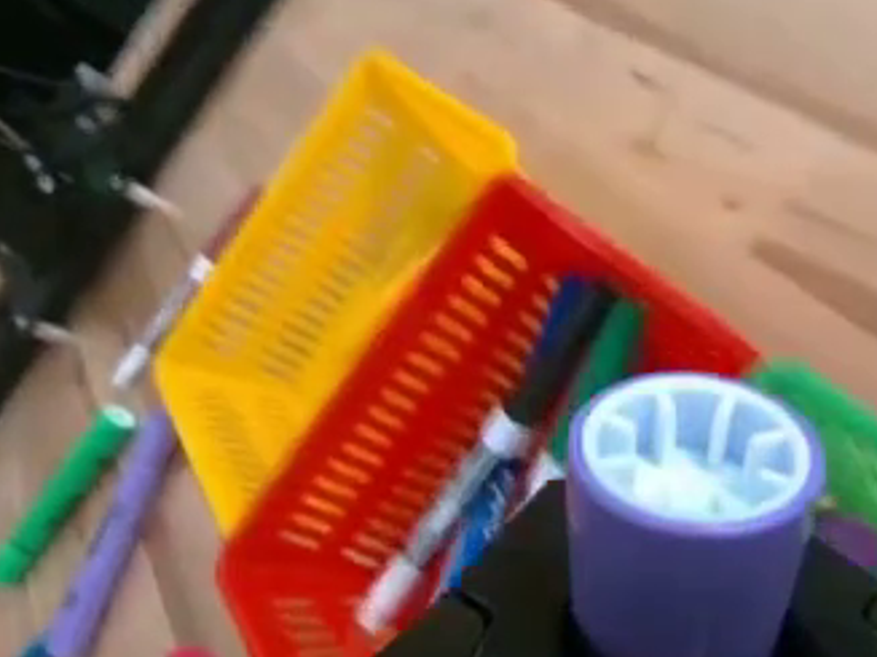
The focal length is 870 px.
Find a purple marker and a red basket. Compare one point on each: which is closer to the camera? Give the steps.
Purple marker: pixel (698, 470), depth ≈ 6.5 cm
Red basket: pixel (352, 492), depth ≈ 27.7 cm
Comparison: 6.5 < 27.7
Closer: purple marker
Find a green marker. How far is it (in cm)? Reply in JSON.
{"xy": [73, 481], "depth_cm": 45.0}
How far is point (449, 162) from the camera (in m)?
0.350
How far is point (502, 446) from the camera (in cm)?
24.2
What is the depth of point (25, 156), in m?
0.530
